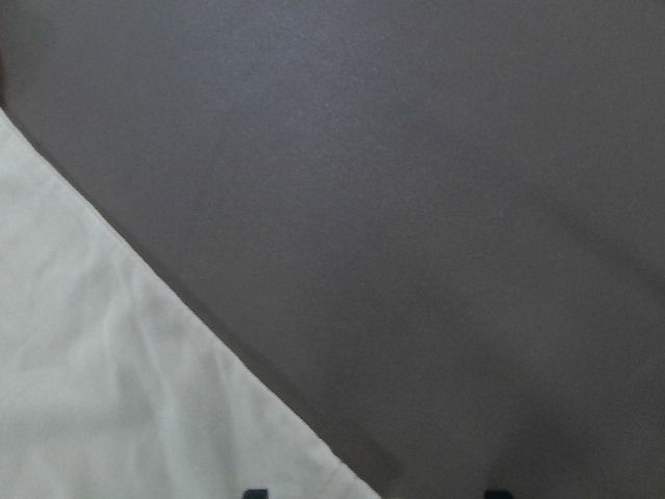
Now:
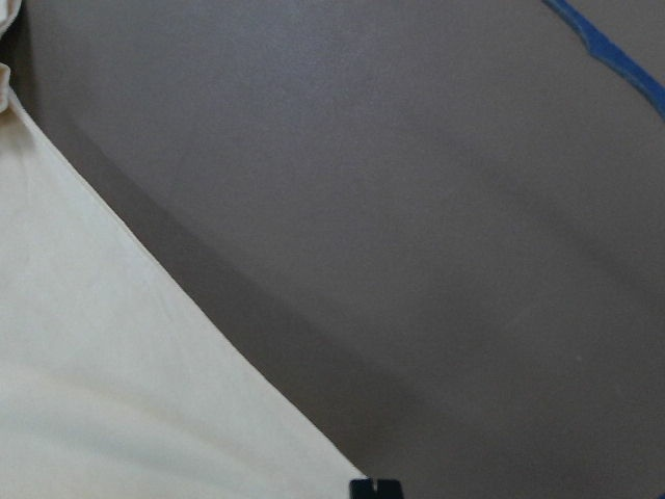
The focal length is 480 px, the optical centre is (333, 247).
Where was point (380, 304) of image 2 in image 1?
[459, 350]
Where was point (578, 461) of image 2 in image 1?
out of view
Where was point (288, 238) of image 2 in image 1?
[338, 266]
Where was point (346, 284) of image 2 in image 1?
[414, 324]
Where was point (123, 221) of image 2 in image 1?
[130, 244]
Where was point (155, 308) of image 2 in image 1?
[169, 352]
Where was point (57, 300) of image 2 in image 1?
[46, 341]
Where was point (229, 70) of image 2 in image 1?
[262, 64]
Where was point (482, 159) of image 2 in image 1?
[584, 170]
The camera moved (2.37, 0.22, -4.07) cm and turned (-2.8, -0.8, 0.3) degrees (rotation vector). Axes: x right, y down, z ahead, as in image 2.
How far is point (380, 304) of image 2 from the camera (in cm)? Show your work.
Same point in image 1: (459, 350)
Lens distortion: small
Without the rotation = (459, 350) rotated by (2.8, 0.8, -0.3) degrees = (465, 325)
Parallax in x = 465 - 380 = 85 px
Pixels from centre = 465 - 333 = 132 px
Depth = (focal length * move right - pixels from centre * move ahead) / parallax = (480 * 2.37 - 132 * (-4.07)) / 85 = (1137.6 - (-537.24)) / 85 = 1674.84 / 85 = 19.7 cm
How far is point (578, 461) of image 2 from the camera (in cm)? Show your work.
Same point in image 1: out of view, so can't triangulate
Depth ≈ 17.2 cm
